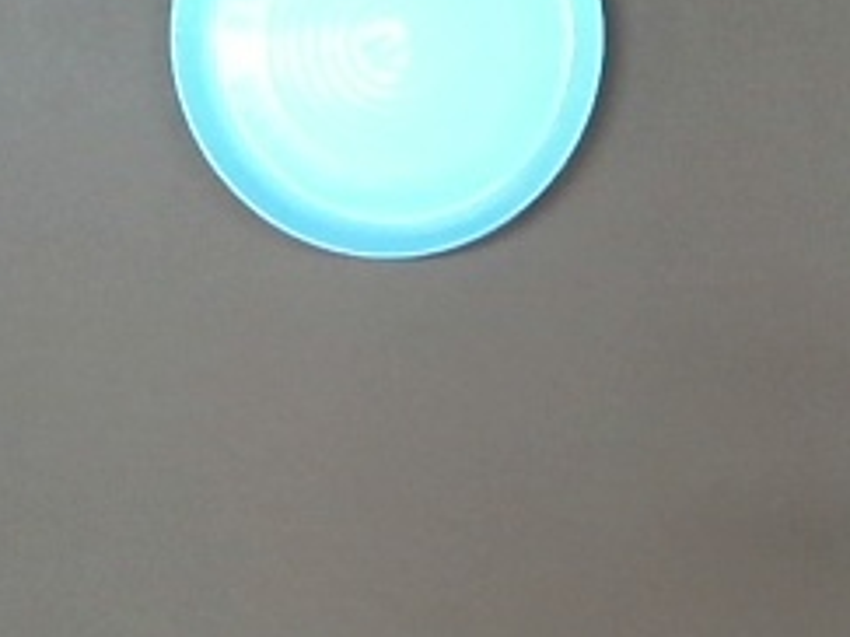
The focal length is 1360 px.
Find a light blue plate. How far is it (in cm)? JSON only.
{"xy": [390, 5], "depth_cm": 58.7}
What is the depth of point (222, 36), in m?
0.590
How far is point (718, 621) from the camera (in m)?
0.625
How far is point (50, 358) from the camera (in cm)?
62.2
